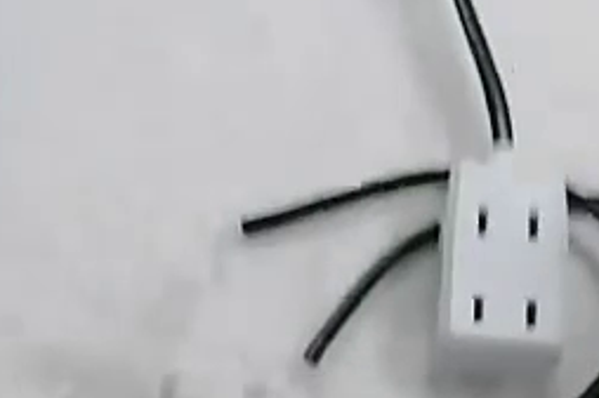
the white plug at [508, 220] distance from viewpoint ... 249 mm.
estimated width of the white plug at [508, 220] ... 27 mm.
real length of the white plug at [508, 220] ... 52 mm.
